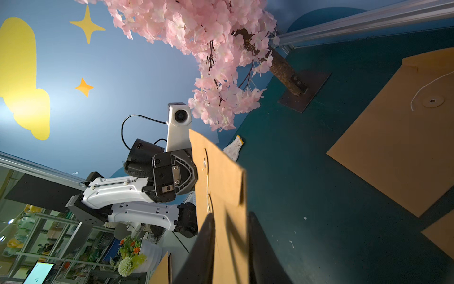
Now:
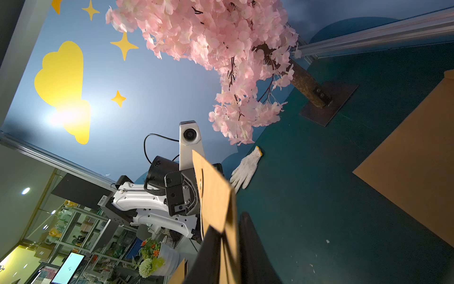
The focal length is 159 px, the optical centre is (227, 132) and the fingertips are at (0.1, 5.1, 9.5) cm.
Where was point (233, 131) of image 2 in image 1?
[214, 117]
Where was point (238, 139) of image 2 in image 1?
[219, 125]
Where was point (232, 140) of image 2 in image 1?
[213, 127]
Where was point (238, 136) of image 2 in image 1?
[219, 122]
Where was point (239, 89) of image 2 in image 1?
[219, 73]
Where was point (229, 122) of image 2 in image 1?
[210, 109]
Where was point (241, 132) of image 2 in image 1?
[222, 118]
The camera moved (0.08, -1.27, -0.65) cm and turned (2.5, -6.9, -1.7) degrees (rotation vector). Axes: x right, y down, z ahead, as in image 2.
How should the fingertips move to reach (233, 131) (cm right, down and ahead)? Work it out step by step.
Same point in image 1: (214, 117)
Lens distortion: small
Corrected for the turn = (214, 117) rotated by (-2.5, 6.9, 1.7) degrees = (234, 124)
Parallax in y = 124 − 131 = -7 px, too small to triangulate
Depth ≈ 35.4 cm
Right of the camera ≈ 1.3 cm
Down from the camera ≈ -0.4 cm
Offset = (right, down, depth) − fingertips = (1.3, -0.4, 35.4) − (0.1, 5.1, 9.5) = (1.2, -5.5, 25.9) cm
Between the fingers? no
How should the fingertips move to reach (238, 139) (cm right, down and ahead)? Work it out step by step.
Same point in image 1: (219, 125)
Lens distortion: small
Corrected for the turn = (219, 125) rotated by (-2.5, 6.9, 1.7) degrees = (238, 132)
Parallax in y = 132 − 139 = -7 px, too small to triangulate
Depth ≈ 35.6 cm
Right of the camera ≈ 2.5 cm
Down from the camera ≈ 1.3 cm
Offset = (right, down, depth) − fingertips = (2.5, 1.3, 35.6) − (0.1, 5.1, 9.5) = (2.4, -3.8, 26.1) cm
Between the fingers? no
